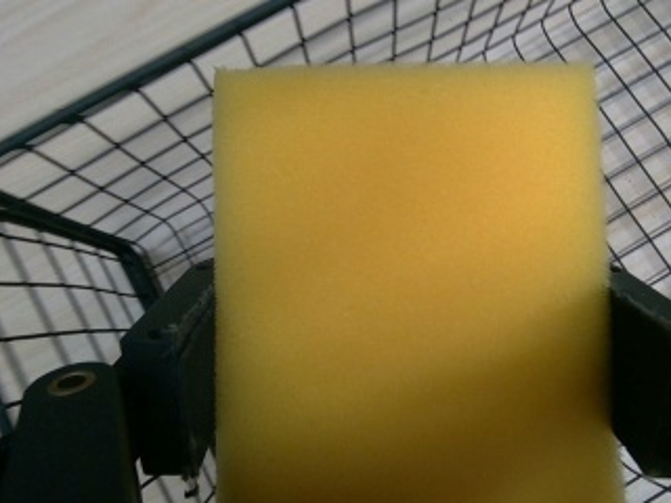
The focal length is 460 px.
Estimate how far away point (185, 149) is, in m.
0.172
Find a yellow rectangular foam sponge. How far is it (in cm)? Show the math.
Location: (412, 256)
Opposite edges: (217, 286), (605, 283)
Size in the image = √((605 − 217)² + (286 − 283)²) = 388 px
Physical size ≈ 6.6 cm
Distance from the camera = focal length × physical size ÷ size in the image = 460 × 6.6 ÷ 388 = 7.8 cm
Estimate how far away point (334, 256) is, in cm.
7.5
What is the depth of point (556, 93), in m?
0.077
